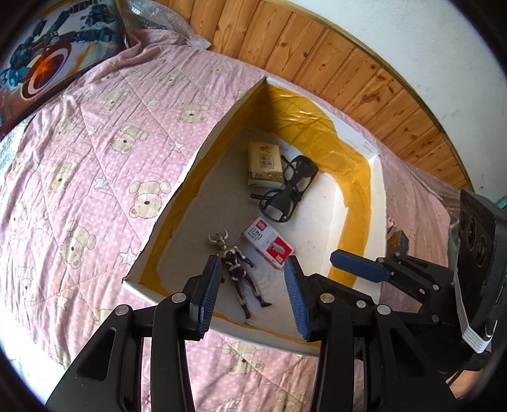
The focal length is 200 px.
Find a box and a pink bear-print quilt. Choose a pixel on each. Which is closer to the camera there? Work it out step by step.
Box: at (266, 241), depth ≈ 25.9 cm
Pink bear-print quilt: at (99, 162), depth ≈ 23.2 cm
Compare the depths: 23.2 < 25.9
Answer: pink bear-print quilt
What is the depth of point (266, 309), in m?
0.24
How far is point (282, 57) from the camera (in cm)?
42.1
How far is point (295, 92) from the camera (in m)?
0.25
